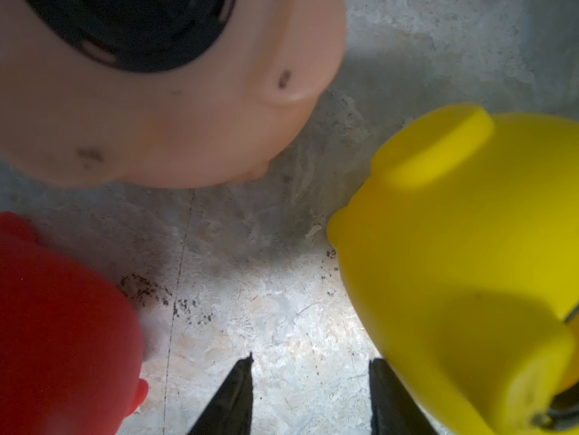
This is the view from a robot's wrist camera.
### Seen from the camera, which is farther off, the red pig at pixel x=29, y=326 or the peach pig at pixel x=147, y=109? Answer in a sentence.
The red pig is farther.

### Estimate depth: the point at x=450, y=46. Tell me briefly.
Maybe 5.7 inches.

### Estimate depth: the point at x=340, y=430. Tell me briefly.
Approximately 6.4 inches.

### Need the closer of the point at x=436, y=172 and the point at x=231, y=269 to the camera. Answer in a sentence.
The point at x=436, y=172 is the nearer one.

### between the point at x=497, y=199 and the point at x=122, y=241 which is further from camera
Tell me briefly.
Looks like the point at x=122, y=241.

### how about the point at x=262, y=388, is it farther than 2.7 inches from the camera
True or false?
true

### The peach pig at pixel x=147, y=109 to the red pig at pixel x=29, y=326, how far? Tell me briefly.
Best guess: 3.0 inches.

